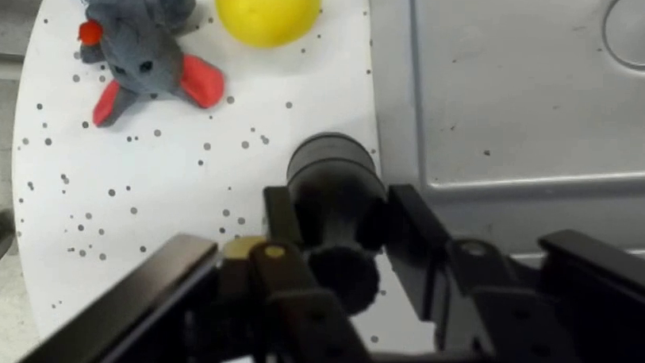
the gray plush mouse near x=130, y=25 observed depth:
189 millimeters
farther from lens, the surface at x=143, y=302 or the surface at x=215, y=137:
the surface at x=215, y=137
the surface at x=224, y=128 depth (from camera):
236 millimeters
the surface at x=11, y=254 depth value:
886 millimeters
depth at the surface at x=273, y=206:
160 millimeters
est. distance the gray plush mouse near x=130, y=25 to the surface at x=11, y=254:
838 millimeters
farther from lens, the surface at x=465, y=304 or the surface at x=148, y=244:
the surface at x=148, y=244
